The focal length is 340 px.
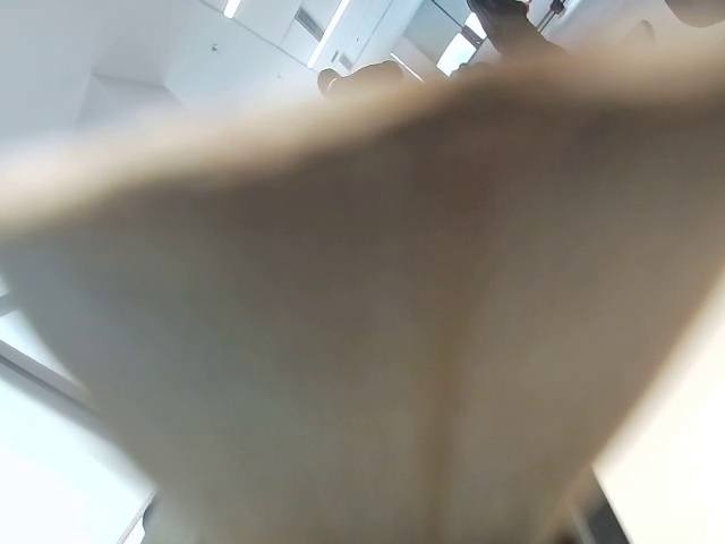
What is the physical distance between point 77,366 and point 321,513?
12.3 cm

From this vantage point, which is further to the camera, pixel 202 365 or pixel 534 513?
pixel 202 365

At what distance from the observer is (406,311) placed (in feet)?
0.291

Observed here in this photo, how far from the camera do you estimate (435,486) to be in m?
0.073

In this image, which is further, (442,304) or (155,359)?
(155,359)

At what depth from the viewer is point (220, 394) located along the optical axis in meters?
0.090

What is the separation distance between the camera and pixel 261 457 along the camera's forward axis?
3.16 inches

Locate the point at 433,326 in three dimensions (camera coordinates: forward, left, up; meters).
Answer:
(0.085, -0.016, -0.010)

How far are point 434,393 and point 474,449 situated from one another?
14 millimetres

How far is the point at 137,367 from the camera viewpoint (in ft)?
0.376

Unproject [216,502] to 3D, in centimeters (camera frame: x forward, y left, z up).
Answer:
(8.1, 3.6, -5.1)

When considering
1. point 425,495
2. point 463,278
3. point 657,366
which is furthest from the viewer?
point 657,366

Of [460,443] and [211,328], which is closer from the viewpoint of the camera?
[460,443]

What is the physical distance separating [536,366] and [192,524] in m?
0.091

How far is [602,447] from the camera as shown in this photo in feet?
0.273

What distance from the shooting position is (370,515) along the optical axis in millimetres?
75

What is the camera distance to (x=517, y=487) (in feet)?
0.247

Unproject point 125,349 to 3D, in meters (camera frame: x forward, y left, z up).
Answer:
(0.125, 0.088, -0.022)

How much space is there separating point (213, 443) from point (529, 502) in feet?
0.245

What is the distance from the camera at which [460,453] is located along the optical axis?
73 mm

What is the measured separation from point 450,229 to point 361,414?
6.1 centimetres

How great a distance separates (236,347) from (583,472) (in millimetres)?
92

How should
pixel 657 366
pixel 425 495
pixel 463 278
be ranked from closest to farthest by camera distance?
pixel 425 495 < pixel 463 278 < pixel 657 366
